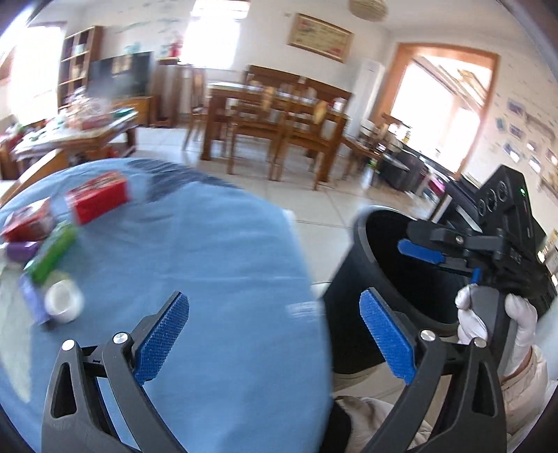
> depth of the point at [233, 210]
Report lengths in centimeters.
27cm.
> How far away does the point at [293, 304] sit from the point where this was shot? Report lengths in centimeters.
19cm.
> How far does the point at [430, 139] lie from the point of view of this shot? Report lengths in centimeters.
327cm.
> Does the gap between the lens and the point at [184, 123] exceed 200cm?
Yes.
